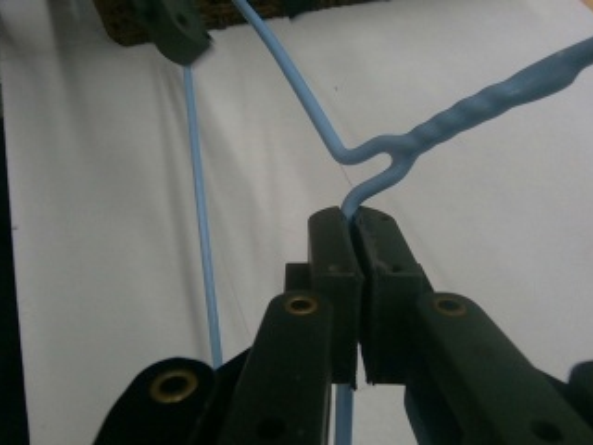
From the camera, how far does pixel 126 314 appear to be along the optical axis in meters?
0.22

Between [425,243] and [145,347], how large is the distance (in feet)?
0.55

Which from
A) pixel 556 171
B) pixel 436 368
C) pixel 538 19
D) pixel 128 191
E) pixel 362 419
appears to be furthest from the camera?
pixel 538 19

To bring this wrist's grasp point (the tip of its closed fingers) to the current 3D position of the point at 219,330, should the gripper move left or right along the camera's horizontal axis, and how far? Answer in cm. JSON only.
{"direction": "left", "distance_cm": 5.3}

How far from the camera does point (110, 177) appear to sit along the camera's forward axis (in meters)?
0.26

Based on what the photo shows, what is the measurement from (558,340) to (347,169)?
0.518ft

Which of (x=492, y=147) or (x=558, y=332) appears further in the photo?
(x=492, y=147)

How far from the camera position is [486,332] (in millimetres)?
62

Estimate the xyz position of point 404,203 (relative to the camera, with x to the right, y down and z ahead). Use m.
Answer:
(0.070, -0.012, 0.256)

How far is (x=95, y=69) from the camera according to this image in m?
0.30

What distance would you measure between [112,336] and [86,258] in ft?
0.16

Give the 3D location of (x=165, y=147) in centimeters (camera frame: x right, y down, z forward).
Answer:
(-8.6, -5.0, 26.9)

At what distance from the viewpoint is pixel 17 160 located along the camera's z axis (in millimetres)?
259

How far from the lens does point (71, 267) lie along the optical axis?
0.23 meters

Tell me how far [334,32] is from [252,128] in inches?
4.83

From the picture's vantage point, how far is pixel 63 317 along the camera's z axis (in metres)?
0.21

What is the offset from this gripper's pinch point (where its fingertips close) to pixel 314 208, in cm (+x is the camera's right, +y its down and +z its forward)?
(-0.2, -1.5, 14.0)

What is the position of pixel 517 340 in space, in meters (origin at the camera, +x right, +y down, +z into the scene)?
(0.122, 0.065, 0.216)

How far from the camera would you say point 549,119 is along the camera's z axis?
0.969 ft

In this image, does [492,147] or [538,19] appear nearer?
[492,147]

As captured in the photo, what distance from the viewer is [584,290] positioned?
232 mm

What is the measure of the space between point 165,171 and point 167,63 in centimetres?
9.9

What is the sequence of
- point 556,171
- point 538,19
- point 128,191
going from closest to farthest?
1. point 128,191
2. point 556,171
3. point 538,19

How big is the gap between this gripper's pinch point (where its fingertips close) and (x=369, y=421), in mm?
125

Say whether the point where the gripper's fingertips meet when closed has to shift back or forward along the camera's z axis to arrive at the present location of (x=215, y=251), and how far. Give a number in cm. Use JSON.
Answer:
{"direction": "forward", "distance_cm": 12.4}

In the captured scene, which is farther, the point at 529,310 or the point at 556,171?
the point at 556,171

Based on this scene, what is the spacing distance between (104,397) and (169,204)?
11.0 centimetres
